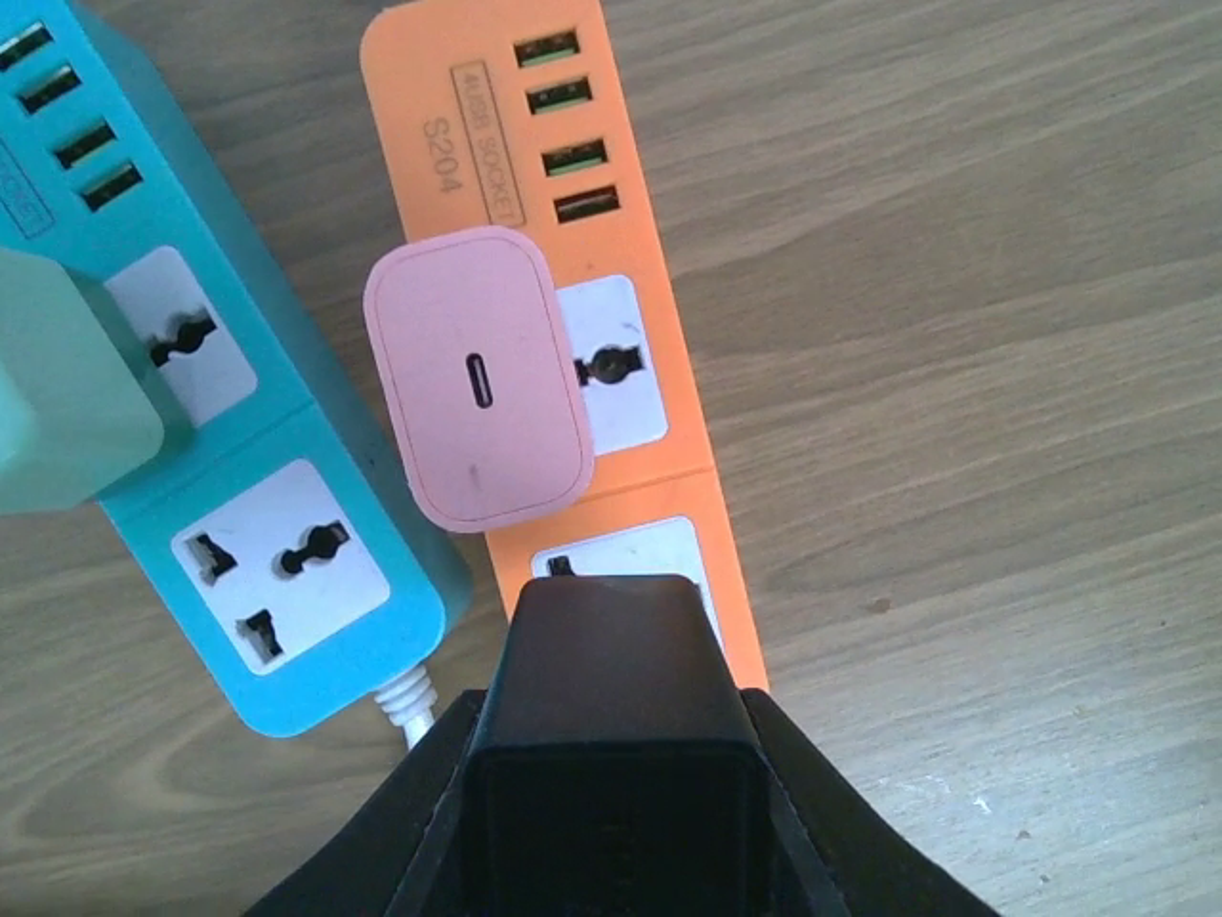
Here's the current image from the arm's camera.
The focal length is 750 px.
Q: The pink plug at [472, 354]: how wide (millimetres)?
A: 27 millimetres.
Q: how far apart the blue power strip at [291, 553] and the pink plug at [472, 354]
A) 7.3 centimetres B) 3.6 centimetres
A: A
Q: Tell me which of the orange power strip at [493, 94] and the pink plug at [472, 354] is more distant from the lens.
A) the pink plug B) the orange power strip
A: B
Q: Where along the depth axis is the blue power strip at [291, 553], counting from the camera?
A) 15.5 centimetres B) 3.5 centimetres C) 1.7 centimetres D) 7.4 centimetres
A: A
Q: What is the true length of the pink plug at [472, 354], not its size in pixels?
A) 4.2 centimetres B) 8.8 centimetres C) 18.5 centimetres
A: A
